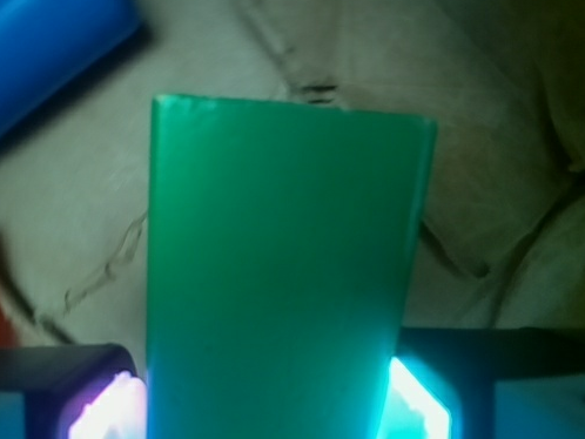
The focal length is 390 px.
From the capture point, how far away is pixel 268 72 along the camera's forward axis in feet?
0.378

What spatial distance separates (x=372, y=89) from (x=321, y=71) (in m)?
0.017

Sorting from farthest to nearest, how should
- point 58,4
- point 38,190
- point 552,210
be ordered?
point 552,210 → point 38,190 → point 58,4

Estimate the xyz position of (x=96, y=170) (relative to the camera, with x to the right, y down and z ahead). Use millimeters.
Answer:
(-58, -15, 109)

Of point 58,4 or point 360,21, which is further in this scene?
point 360,21

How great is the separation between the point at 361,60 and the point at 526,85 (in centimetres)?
5.4

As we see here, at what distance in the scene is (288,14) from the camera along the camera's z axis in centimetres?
11.0

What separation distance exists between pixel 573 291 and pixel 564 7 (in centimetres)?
8.1

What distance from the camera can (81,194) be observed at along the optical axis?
109 millimetres

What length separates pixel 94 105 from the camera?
0.354 ft

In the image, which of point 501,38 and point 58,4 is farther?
point 501,38

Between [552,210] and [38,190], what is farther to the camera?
[552,210]

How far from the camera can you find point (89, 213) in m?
0.110

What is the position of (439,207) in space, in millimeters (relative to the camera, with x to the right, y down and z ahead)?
(44, -4, 120)

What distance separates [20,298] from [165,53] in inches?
3.42

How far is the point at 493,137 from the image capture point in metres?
0.127

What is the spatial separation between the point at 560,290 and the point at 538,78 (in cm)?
6.5

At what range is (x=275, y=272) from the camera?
63 millimetres

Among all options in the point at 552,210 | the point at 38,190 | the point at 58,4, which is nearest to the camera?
the point at 58,4

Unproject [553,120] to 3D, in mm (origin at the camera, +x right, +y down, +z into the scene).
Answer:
(80, -30, 123)

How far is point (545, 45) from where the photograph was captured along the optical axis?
11.8cm

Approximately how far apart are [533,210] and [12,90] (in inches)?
6.12

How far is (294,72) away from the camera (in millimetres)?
111
